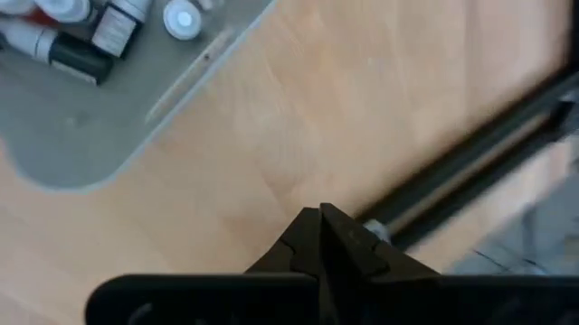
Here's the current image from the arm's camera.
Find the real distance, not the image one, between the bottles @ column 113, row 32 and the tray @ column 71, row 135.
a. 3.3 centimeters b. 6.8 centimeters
b
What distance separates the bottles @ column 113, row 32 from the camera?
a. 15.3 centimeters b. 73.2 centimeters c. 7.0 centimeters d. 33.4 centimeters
a
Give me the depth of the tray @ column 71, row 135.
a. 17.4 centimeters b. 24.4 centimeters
a
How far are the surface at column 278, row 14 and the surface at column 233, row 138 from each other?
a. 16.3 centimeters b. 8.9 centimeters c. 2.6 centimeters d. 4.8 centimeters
b
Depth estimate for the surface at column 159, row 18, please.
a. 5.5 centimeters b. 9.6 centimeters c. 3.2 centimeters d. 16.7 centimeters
d
